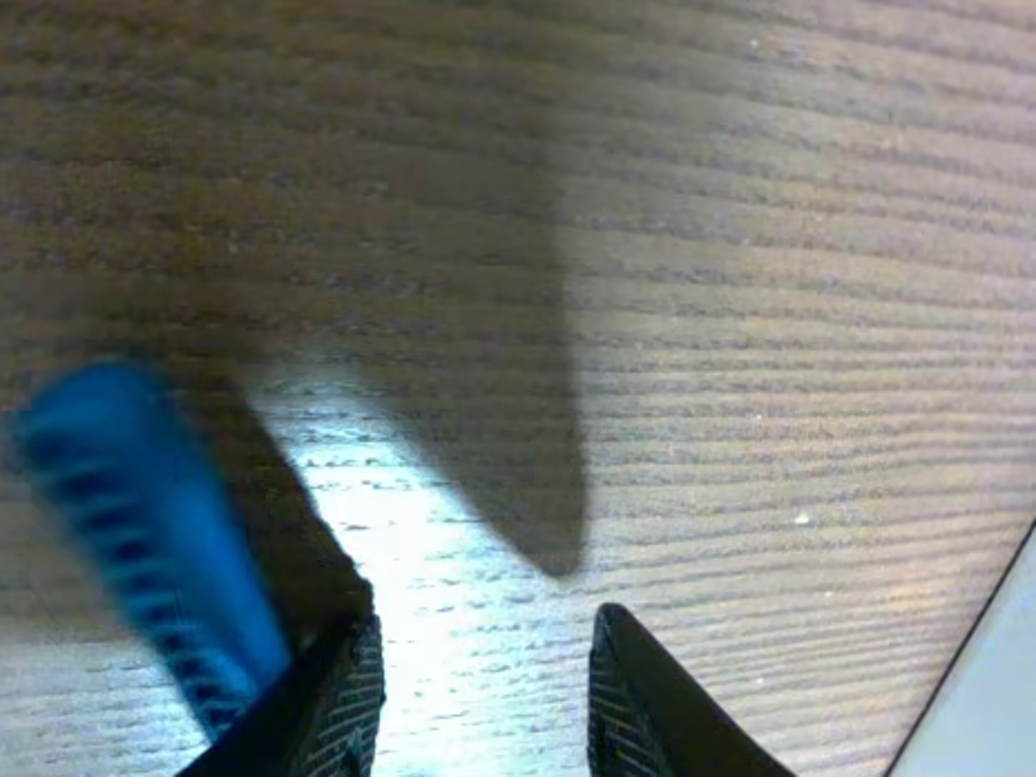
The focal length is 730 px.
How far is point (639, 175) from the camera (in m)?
0.078
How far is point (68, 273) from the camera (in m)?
0.065
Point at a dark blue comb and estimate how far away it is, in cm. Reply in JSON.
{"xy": [110, 449], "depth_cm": 7.2}
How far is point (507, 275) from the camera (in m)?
0.079
